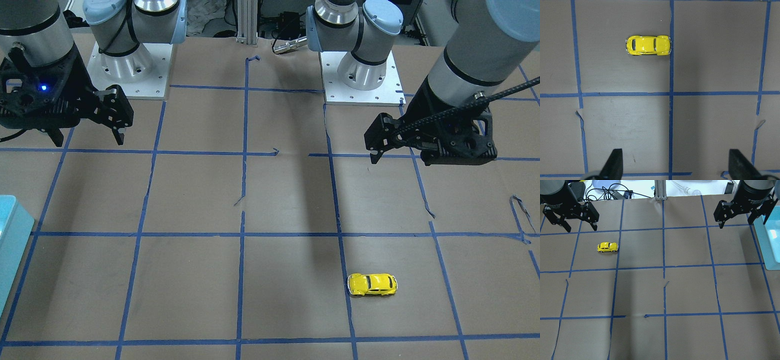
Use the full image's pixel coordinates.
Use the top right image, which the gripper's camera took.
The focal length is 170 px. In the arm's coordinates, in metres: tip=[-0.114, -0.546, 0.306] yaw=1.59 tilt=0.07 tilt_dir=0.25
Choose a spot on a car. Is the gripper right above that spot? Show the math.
Car: pixel (648, 45)
Where the gripper would land: (663, 92)
Gap right in the image: about -0.036 m
Gap up in the image: about 0.120 m
Image right, in the arm's axes = (cos(yaw), sin(yaw)) = (cos(1.59), sin(1.59)) = (-0.019, 1.000)
Image up, in the arm's axes = (-sin(yaw), cos(yaw)) = (-1.000, -0.019)
Move = gap right * image right + gap up * image up = -0.036 * (-0.019, 1.000) + 0.120 * (-1.000, -0.019) = (-0.119, -0.038) m
Goal = tip + move = (-0.114, -0.546) + (-0.119, -0.038) = (-0.233, -0.584) m
Length of the move = sqrt((-0.119)^2 + (-0.038)^2) = 0.125 m
Lined up (within 0.02 m)? 0.125 >= 0.02, so no
